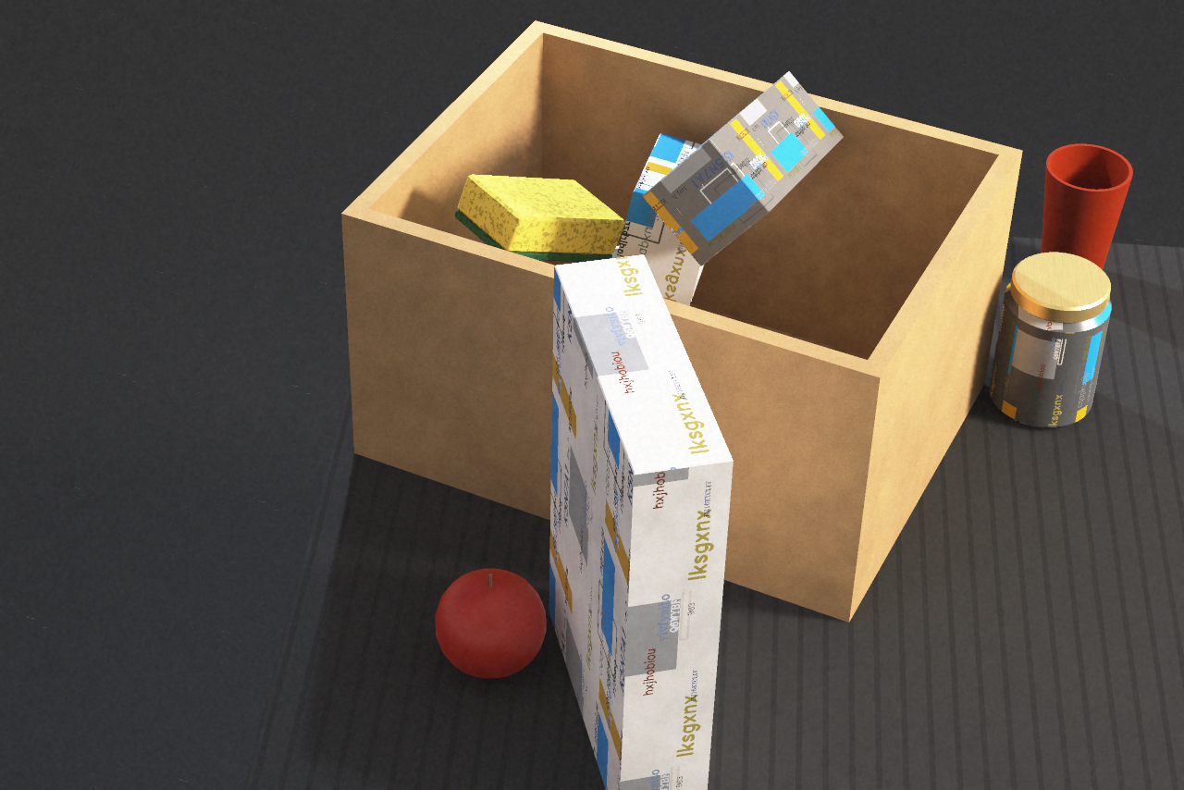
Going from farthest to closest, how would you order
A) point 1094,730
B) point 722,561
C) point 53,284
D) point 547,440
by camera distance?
point 53,284
point 547,440
point 1094,730
point 722,561

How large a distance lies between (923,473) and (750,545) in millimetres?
168

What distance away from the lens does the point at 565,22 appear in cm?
353.0

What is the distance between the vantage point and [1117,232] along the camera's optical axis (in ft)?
10.291

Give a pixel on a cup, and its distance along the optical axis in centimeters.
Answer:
[1083, 200], 189.6 centimeters

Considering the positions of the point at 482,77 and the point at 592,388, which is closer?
the point at 592,388

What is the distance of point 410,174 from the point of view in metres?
1.702

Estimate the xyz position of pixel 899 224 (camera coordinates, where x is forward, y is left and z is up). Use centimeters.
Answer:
(180.2, -23.4, 13.0)

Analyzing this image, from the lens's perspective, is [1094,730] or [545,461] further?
[545,461]

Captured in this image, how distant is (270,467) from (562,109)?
0.968 m

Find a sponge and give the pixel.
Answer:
[539,217]

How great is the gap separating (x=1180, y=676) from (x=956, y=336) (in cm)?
28.8

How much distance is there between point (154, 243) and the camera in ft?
10.068

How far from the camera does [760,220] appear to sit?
185.9 cm

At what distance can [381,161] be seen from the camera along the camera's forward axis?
3230 millimetres

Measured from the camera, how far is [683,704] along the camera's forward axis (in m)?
1.448

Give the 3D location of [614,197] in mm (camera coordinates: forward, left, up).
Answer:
(1911, -18, 160)

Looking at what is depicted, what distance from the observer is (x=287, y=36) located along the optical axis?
137.05 inches

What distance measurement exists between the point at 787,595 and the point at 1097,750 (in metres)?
0.241
